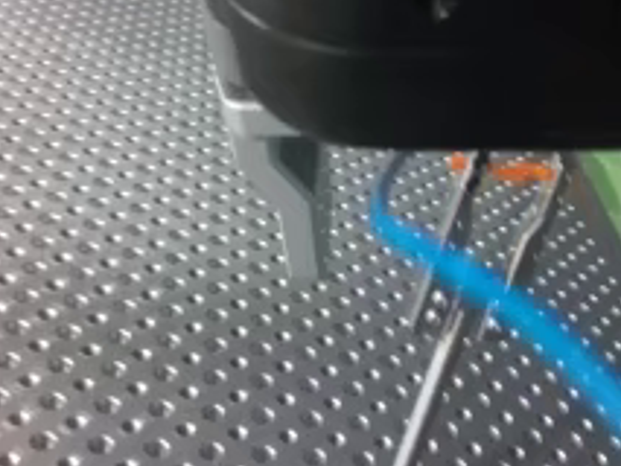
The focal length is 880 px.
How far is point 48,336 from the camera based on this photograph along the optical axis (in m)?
0.383

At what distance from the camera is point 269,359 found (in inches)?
15.61

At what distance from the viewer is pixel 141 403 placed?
0.362 m

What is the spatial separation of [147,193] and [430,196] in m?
0.172

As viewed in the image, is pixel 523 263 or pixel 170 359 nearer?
pixel 523 263

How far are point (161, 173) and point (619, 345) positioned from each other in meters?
0.268

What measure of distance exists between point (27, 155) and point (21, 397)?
17.9cm

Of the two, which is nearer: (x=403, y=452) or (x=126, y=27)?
(x=403, y=452)

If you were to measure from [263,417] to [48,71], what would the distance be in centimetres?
30.9

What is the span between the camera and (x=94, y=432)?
1.134 ft

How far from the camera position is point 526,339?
0.442 meters

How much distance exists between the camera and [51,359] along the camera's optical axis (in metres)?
0.373

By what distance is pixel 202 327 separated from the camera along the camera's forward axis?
0.405m

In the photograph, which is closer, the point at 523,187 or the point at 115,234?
the point at 115,234

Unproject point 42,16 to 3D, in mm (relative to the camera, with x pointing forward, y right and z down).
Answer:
(644, -185, -152)

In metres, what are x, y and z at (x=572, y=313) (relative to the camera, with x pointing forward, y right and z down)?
(0.475, 0.144, 0.044)

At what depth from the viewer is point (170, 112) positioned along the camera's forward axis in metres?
0.569
